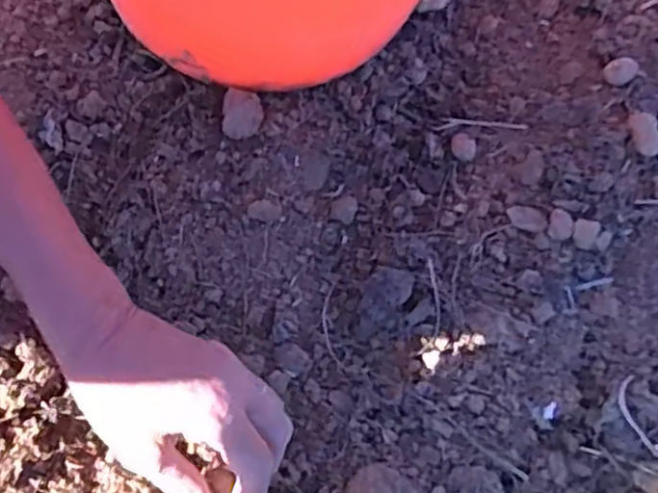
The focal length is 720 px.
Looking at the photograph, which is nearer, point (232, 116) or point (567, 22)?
point (232, 116)

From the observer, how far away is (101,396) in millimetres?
340

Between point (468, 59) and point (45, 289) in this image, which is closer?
point (45, 289)

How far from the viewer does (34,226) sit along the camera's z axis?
0.340 metres

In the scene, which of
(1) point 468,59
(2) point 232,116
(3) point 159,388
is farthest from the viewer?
(1) point 468,59

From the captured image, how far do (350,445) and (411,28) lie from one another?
0.300m

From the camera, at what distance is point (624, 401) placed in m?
0.424

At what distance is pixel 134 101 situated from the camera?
472mm

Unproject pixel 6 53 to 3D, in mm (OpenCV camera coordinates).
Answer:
(-220, -132, 461)

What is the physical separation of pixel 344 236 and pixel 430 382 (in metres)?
0.107

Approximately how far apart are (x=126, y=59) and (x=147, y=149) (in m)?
0.070

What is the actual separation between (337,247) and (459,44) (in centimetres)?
19.2

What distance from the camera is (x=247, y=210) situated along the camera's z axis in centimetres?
45.0

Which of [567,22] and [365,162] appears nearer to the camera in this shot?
[365,162]

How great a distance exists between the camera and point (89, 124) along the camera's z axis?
1.495ft

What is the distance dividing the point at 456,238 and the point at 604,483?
0.519 ft

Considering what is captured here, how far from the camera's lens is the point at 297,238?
18.13 inches

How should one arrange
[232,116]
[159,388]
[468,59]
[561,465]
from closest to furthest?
[159,388] < [561,465] < [232,116] < [468,59]

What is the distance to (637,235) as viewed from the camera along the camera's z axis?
0.480 meters

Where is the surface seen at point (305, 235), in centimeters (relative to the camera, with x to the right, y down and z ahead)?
(-1.6, -0.7, 46.4)

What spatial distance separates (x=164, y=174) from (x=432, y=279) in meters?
0.182

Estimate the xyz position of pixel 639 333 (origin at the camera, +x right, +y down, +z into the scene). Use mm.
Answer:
(177, 50, 452)

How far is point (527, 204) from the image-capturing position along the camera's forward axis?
18.87 inches
